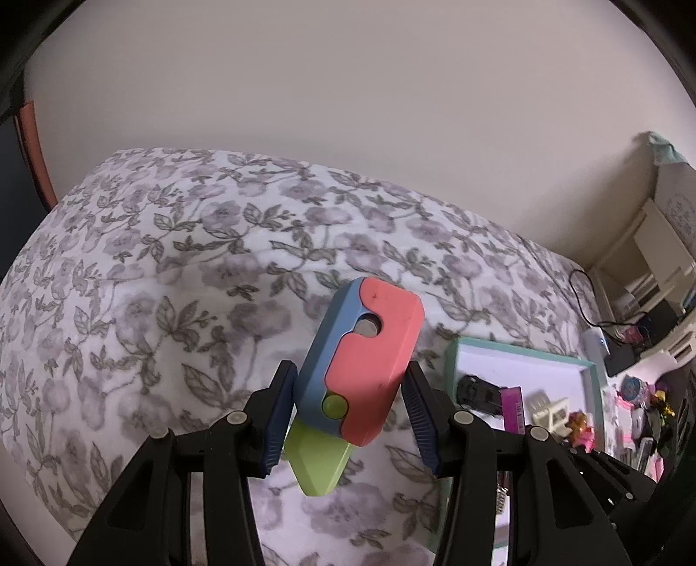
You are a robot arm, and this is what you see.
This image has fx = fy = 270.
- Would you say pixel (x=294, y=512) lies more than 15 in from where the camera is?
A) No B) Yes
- A) No
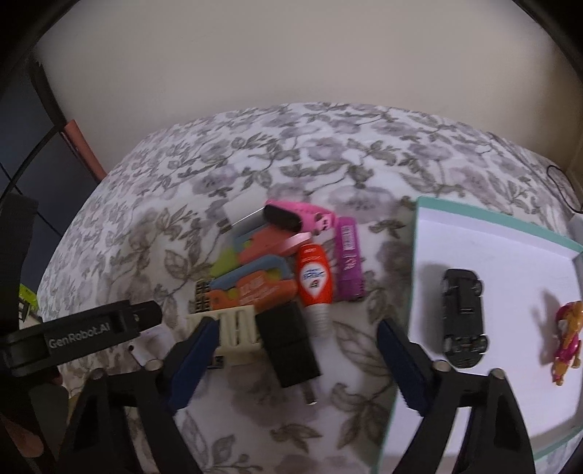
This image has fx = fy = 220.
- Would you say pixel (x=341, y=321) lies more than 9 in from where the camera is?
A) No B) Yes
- A) No
